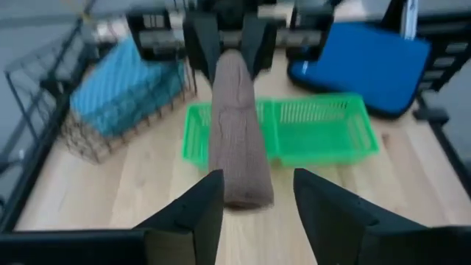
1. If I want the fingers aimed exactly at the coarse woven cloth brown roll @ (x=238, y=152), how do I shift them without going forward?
Approximately 0.010 metres to the left and 0.002 metres up.
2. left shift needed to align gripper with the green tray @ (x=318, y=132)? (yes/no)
No
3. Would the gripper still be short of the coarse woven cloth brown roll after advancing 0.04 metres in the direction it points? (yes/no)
No
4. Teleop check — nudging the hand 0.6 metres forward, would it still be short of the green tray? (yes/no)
No
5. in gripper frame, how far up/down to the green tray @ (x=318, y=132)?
The up/down offset of the green tray @ (x=318, y=132) from the tool axis, in the gripper's frame, is 0.091 metres down.
